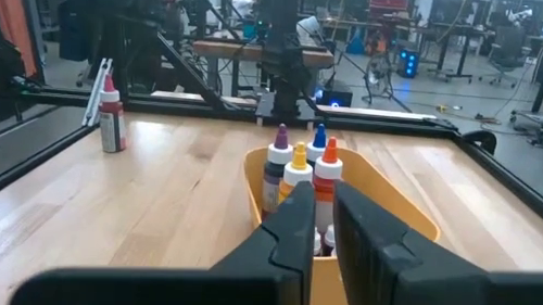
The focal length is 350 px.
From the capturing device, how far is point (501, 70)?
4.292 meters

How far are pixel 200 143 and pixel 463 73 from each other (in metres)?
5.028

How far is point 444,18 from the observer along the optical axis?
4288 mm

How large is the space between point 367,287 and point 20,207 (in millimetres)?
460

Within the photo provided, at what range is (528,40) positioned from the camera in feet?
13.330

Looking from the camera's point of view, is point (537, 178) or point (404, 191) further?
point (537, 178)

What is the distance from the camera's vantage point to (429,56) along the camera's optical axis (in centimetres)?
450.3

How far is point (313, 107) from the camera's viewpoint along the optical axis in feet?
2.557

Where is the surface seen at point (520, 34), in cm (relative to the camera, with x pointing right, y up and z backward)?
(304.9, 144.7, -411.1)

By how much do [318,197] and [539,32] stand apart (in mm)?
4997

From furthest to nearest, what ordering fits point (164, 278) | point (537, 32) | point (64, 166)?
point (537, 32) → point (64, 166) → point (164, 278)

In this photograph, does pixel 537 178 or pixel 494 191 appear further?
pixel 537 178

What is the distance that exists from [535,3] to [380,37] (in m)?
1.847

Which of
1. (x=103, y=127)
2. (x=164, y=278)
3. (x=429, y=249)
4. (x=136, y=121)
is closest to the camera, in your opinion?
(x=164, y=278)

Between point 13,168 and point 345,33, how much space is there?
162.54 inches

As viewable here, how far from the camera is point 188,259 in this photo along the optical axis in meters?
0.350

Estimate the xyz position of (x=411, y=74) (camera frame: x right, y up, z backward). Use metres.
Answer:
(1.812, 1.014, -4.462)

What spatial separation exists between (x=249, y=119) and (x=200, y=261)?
1.483ft

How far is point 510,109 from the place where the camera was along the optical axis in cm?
403.8

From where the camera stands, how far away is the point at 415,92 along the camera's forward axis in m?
4.372

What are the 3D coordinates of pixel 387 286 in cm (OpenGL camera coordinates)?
(2.1, -2.4, -6.4)

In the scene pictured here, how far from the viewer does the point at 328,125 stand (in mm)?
763
